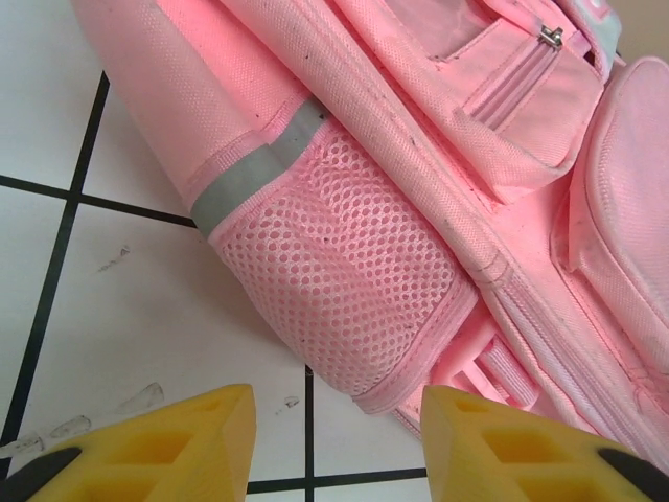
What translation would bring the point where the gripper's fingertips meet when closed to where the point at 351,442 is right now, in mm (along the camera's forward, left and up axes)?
(82, -7, -46)

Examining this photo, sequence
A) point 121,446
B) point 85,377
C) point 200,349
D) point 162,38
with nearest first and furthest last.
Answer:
point 121,446 < point 162,38 < point 85,377 < point 200,349

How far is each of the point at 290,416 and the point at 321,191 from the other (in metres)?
0.096

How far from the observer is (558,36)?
0.613ft

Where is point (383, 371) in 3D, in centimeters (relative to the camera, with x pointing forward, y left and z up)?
(12.1, -1.5, -3.5)

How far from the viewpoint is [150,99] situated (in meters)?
0.108

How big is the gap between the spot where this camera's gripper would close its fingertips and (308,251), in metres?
0.040

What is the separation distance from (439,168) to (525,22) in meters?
0.112

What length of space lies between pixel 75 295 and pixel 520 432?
0.141 metres

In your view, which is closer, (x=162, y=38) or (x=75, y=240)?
(x=162, y=38)

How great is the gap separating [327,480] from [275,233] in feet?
0.366

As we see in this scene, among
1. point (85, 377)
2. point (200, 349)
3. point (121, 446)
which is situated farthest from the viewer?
point (200, 349)

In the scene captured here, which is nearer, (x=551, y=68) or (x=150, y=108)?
(x=150, y=108)

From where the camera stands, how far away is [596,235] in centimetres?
15.0

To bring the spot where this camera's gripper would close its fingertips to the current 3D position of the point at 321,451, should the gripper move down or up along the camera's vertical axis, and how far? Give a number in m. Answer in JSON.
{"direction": "down", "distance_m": 0.046}

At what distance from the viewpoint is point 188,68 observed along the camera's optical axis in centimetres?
10.7

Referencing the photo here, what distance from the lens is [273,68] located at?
0.389 ft

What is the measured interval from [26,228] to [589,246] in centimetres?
20.0

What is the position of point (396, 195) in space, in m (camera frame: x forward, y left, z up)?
(0.122, -0.019, 0.017)

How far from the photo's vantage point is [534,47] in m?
0.172

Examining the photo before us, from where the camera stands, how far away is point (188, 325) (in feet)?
0.517

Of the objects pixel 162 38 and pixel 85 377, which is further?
pixel 85 377

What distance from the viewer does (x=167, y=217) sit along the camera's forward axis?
0.553 feet

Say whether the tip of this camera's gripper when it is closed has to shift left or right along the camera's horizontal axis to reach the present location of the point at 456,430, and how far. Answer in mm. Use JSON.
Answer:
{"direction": "right", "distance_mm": 20}

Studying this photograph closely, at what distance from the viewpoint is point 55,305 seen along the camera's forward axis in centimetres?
13.7

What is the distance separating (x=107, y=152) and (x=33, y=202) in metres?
0.034

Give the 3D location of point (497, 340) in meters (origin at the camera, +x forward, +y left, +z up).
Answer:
(0.132, -0.053, -0.028)
